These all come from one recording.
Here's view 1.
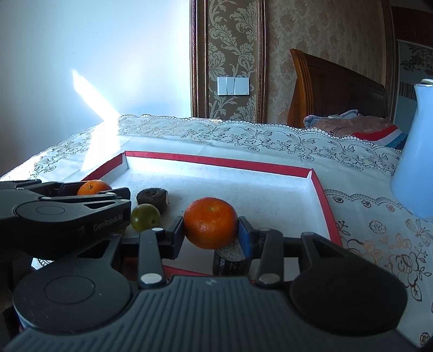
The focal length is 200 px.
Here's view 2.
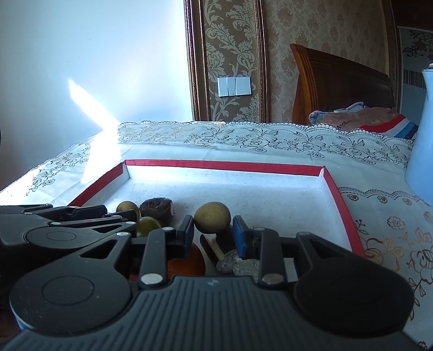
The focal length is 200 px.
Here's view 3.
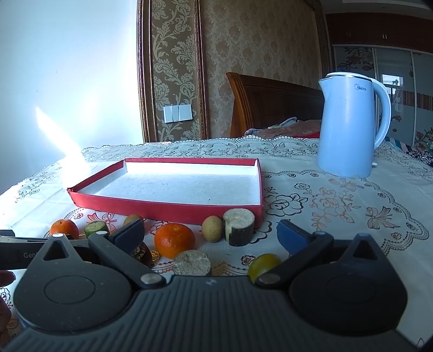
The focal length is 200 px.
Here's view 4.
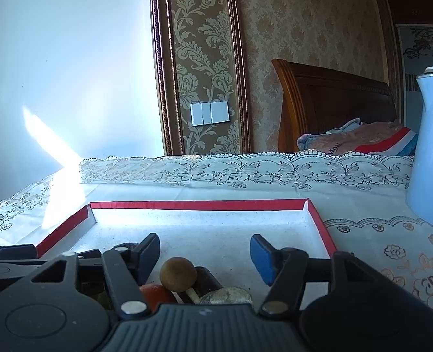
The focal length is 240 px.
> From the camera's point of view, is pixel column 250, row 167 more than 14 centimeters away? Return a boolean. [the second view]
True
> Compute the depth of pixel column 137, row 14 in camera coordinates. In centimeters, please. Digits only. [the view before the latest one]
76.0
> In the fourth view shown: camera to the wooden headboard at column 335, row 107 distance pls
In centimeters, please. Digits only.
133.2
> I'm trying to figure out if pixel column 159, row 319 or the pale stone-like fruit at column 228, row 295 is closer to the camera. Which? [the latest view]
pixel column 159, row 319
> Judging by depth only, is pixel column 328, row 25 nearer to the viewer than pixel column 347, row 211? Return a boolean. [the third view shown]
False
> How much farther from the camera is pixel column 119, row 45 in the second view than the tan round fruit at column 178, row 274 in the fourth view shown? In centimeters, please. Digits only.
50.8
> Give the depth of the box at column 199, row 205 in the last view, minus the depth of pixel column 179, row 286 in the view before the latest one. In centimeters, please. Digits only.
26.2
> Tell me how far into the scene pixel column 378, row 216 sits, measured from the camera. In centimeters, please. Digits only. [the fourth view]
29.2
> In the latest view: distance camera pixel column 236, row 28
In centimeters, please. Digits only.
94.6
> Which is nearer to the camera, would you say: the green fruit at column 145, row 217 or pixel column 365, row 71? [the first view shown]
green fruit at column 145, row 217
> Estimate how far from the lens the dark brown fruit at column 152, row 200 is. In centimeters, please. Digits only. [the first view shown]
23.1
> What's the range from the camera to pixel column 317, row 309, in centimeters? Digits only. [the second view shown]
4.1
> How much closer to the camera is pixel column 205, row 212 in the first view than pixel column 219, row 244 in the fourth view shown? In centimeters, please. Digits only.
14.2
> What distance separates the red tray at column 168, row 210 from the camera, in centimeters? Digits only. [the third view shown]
25.4
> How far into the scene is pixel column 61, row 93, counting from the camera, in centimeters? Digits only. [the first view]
67.5
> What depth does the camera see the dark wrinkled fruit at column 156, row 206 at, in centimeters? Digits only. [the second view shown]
22.6
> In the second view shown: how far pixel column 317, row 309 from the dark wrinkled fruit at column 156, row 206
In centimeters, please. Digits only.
20.7
